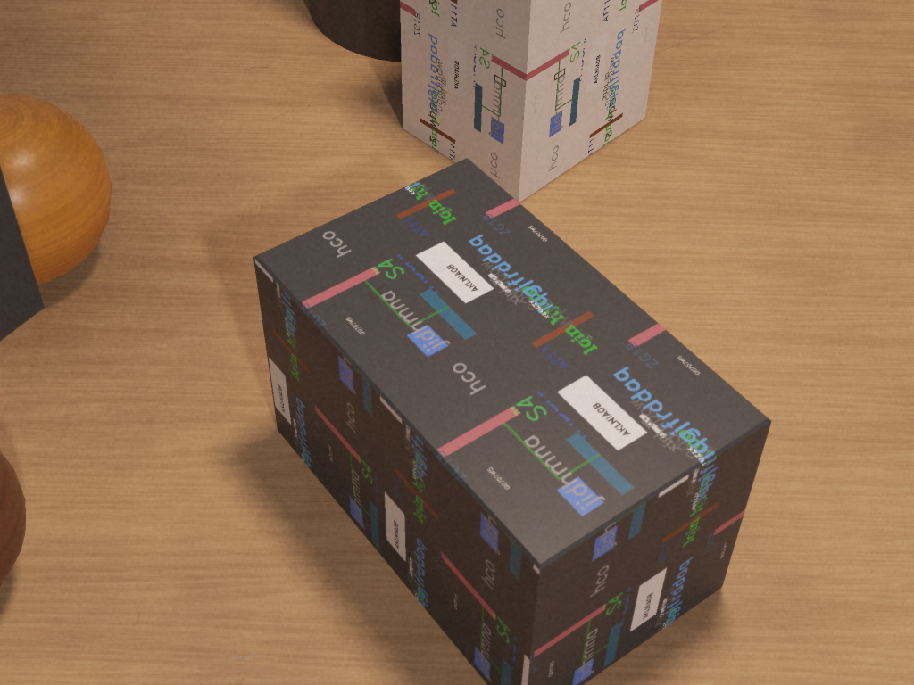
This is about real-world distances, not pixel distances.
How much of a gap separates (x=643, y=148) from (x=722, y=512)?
0.202 m

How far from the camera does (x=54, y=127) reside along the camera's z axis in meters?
0.408

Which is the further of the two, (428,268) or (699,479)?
(428,268)

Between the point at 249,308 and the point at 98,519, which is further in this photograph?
the point at 249,308

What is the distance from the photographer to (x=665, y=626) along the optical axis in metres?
0.349

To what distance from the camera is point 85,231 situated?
16.30 inches

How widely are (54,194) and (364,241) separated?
115 mm

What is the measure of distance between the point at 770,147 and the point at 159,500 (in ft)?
0.859

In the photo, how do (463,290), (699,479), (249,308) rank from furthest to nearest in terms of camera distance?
(249,308) → (463,290) → (699,479)

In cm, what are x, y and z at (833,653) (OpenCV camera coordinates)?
(10.0, 8.2, 34.6)

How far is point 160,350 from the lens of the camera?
417 mm

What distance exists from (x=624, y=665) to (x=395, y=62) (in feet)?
0.908

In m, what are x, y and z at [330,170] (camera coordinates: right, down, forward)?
(-0.046, -0.063, 0.478)

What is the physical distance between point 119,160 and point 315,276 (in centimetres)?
17.7

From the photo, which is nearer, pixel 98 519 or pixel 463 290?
pixel 463 290

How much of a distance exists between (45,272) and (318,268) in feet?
0.399

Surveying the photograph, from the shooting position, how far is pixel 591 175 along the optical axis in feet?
1.569

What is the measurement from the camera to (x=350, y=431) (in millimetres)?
339

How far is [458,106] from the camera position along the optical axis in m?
0.462

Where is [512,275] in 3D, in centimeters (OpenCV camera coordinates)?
(1.4, -1.7, 33.7)

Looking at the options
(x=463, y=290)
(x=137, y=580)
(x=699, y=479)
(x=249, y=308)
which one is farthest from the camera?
(x=249, y=308)

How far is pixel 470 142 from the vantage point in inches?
18.41

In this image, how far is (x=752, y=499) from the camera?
380 millimetres
